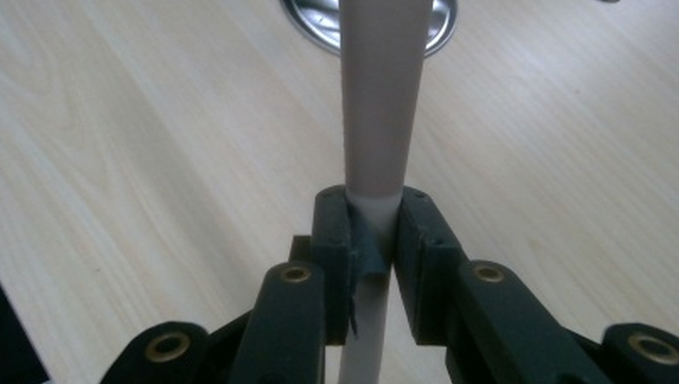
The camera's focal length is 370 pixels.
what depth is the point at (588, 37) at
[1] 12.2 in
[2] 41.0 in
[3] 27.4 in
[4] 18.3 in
1
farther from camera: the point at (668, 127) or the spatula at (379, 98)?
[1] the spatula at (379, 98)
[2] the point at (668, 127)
2
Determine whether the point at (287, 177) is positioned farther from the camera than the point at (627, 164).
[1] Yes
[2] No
2
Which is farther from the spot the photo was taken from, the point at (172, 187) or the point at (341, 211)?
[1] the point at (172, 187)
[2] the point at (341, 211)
1
